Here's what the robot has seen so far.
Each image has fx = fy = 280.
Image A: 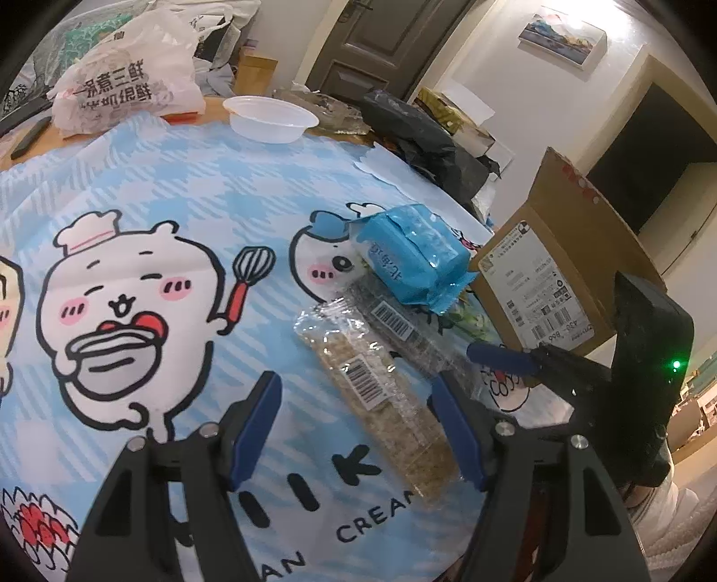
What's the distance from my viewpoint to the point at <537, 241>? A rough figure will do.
The camera is 8 in from the point at <537, 241>.
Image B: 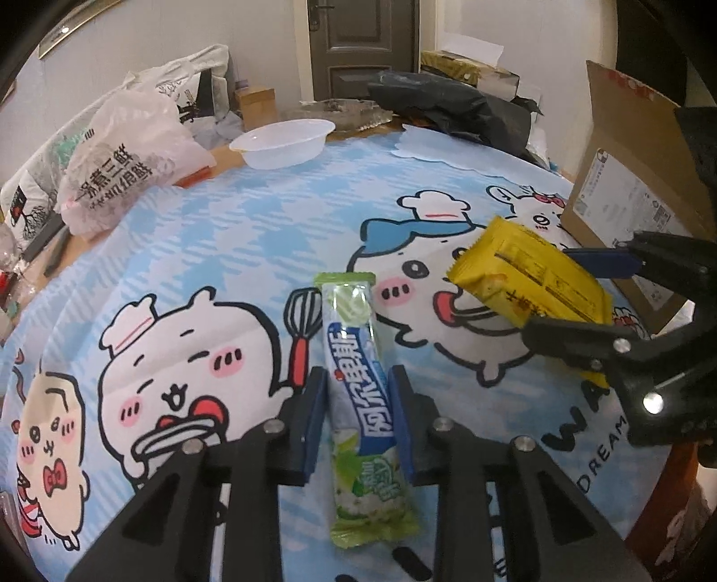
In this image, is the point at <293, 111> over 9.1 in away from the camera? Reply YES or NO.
YES
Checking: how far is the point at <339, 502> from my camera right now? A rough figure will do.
Its depth is about 3 in.
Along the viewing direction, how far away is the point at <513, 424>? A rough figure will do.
It's roughly 4 in from the lens.
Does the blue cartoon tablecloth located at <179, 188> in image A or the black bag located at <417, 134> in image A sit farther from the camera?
The black bag sits farther back.
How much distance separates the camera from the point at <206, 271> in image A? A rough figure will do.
Roughly 6 in.
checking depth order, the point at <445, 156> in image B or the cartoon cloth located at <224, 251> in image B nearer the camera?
Should be the cartoon cloth located at <224, 251> in image B.
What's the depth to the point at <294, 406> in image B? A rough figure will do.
The depth is 4 in.
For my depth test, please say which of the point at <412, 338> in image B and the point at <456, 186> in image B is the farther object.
That would be the point at <456, 186> in image B.
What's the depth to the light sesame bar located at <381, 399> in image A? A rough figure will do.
It's 6 in away.
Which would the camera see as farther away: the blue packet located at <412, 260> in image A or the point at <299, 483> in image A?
That would be the blue packet located at <412, 260> in image A.
